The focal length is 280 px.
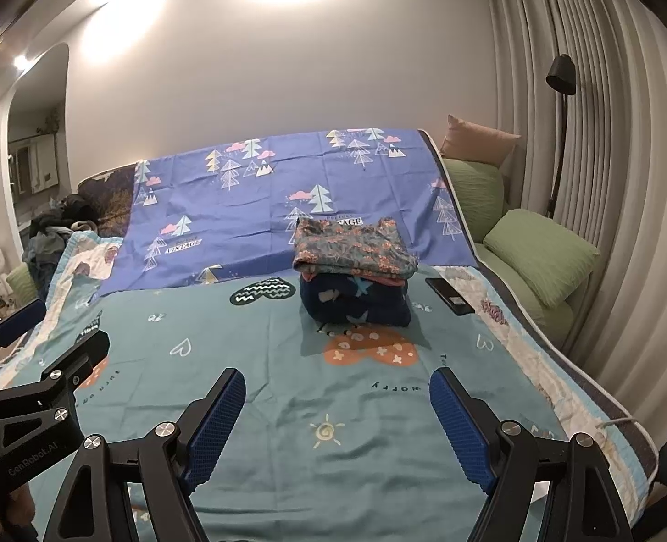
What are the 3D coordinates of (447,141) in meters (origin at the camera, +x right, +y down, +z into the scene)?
(0.563, -0.665, 1.237)

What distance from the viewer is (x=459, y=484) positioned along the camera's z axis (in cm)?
23.0

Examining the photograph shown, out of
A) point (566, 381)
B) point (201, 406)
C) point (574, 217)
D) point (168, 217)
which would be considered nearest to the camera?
point (201, 406)

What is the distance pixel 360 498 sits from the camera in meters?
0.225

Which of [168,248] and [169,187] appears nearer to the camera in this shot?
[168,248]

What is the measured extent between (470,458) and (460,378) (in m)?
0.385

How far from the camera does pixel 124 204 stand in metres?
1.137

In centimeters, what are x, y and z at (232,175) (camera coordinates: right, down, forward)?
(-45.8, -44.5, 119.2)

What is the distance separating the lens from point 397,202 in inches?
43.99

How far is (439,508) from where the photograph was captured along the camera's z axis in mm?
204

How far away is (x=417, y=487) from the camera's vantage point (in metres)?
0.233

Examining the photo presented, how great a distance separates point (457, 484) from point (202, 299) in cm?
60.7

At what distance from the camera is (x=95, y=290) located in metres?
0.832

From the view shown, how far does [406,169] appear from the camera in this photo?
3.914 feet

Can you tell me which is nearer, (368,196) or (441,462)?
(441,462)

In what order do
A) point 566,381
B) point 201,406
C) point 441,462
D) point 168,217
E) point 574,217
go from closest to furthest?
point 201,406, point 441,462, point 566,381, point 574,217, point 168,217

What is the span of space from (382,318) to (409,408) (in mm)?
191

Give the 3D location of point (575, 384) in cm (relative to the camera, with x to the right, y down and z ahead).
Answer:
(53.2, 23.3, 41.3)

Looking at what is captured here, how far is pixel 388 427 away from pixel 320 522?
0.149 metres

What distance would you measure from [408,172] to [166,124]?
50.98 inches

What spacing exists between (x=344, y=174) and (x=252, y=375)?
987 millimetres

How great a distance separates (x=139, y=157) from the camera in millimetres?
1245
